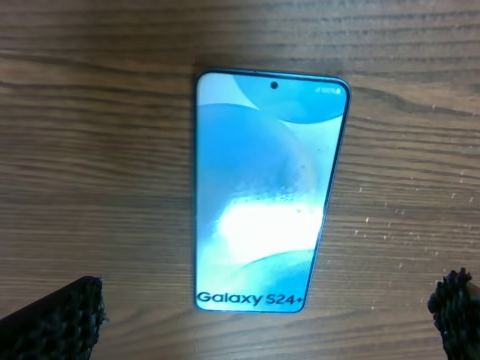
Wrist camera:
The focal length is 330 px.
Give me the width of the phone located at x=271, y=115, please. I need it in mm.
73 mm
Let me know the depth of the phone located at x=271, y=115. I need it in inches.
6.2 in
